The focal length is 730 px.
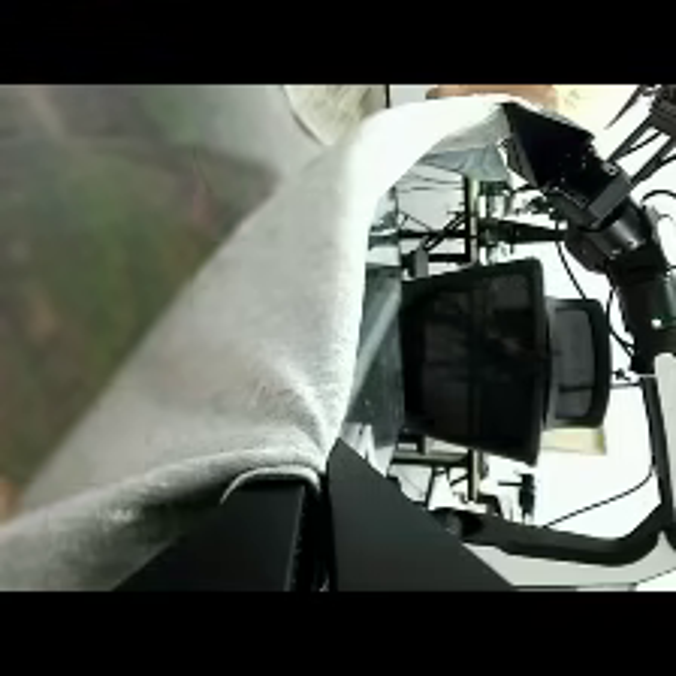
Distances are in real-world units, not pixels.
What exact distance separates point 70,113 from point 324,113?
0.444 m

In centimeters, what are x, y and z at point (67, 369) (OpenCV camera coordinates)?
(-12.7, 1.0, 37.3)

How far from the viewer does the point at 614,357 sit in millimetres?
1777

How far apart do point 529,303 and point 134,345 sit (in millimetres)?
1437

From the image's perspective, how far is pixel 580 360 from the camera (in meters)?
1.738

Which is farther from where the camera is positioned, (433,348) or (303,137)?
(433,348)

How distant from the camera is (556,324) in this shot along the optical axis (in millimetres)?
1755

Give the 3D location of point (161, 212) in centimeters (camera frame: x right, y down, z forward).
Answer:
(-10.0, -8.9, 47.1)

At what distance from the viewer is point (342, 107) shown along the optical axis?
0.852 m

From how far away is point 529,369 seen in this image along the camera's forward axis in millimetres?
1722

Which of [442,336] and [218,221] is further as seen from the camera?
[442,336]

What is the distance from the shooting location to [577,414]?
5.730 feet

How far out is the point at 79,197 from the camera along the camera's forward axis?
0.387 m

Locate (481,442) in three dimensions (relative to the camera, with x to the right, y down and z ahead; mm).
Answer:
(407, 227, 1776)

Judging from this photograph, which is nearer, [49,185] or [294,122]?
[49,185]

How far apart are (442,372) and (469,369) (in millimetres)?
70

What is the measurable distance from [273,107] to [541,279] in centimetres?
122.5

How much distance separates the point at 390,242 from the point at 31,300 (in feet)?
2.993

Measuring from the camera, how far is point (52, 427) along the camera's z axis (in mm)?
360

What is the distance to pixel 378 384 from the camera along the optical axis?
1128 mm

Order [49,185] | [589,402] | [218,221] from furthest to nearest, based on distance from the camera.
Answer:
[589,402], [218,221], [49,185]

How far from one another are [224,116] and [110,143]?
0.157 meters

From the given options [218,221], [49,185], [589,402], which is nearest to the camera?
[49,185]
